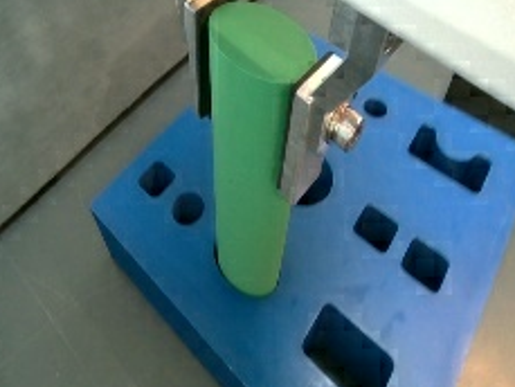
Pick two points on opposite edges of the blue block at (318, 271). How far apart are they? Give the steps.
Actual size ≈ 24.1 cm
Edge pixels: (101, 194), (474, 327)
Size in pixels = √((474 - 101)² + (327 - 194)²) = 396 px
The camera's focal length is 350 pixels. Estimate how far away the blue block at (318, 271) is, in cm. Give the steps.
Distance from the camera = focal length · actual size / size in pixels = 350 · 24.1 / 396 = 21.3 cm
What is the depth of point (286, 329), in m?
0.20
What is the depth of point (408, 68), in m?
0.38
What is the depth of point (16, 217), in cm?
31.6
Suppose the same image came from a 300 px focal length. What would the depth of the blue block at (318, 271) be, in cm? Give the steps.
Distance from the camera = focal length · actual size / size in pixels = 300 · 24.1 / 396 = 18.3 cm
